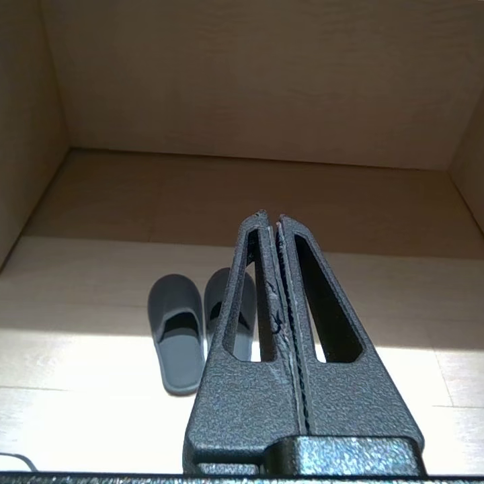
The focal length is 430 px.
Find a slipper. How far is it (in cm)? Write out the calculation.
Location: (173, 296)
Edges: (153, 336), (202, 333)
Size in pixels = √((202 − 153)² + (336 − 333)²) = 49 px
True size ≈ 9.5 cm
Distance from the camera = focal length × true size ÷ size in pixels = 430 × 9.5 ÷ 49 = 83.4 cm
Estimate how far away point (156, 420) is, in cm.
73.8
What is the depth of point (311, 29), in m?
1.074
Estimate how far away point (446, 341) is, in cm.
88.4
